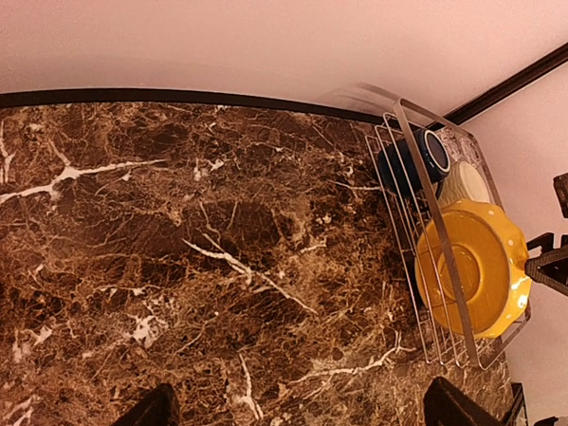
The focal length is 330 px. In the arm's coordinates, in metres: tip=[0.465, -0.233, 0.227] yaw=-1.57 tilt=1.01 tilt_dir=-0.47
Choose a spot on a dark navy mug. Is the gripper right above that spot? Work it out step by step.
Dark navy mug: at (434, 156)
Where the gripper would land: (161, 375)
Gap right in the picture ≈ 0.301 m
Gap up in the picture ≈ 0.286 m
Picture right, in the arm's axes = (cos(yaw), sin(yaw)) = (cos(-1.57), sin(-1.57)) = (0.001, -1.000)
Picture up, in the arm's axes = (-sin(yaw), cos(yaw)) = (1.000, 0.001)
Move = gap right * picture right + gap up * picture up = 0.301 * (0.001, -1.000) + 0.286 * (1.000, 0.001) = (0.286, -0.301) m
Target = tip + move = (0.465, -0.233) + (0.286, -0.301) = (0.751, -0.534) m
Distance to move = sqrt(0.286^2 + (-0.301)^2) = 0.415 m
Lined up (within 0.02 m)? 0.415 >= 0.02, so no
